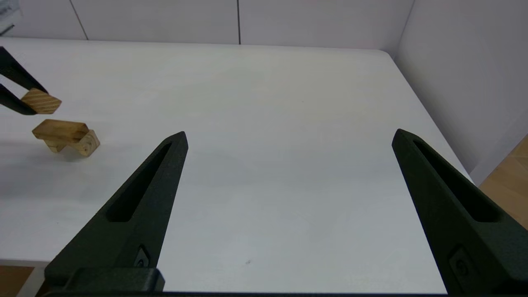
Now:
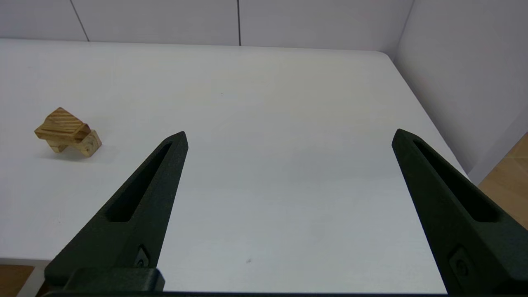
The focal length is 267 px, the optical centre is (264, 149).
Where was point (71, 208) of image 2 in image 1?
[69, 209]
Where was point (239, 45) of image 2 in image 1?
[239, 44]
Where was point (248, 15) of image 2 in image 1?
[247, 13]
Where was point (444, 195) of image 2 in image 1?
on the gripper
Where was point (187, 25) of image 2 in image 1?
[186, 24]
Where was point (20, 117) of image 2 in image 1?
[18, 117]
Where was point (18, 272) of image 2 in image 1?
[17, 273]
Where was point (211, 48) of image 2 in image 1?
[211, 47]
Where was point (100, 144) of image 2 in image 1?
[99, 144]
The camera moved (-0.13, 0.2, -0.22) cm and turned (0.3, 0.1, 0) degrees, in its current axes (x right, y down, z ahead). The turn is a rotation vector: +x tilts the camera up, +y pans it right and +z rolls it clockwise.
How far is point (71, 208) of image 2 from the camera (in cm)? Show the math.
Same point in image 1: (69, 209)
Lens distortion: small
With the camera's turn undone = (69, 209) rotated by (-0.3, -0.1, 0) degrees = (68, 211)
Parallax in x = 68 - 71 = -3 px, too small to triangulate
Estimated depth ≈ 31.6 cm
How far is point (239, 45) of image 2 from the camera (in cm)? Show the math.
Same point in image 1: (239, 44)
Lens distortion: small
With the camera's turn undone = (239, 44) rotated by (-0.3, -0.1, 0) degrees = (239, 46)
Parallax in y = 46 - 45 = 1 px, too small to triangulate
Estimated depth ≈ 67.6 cm
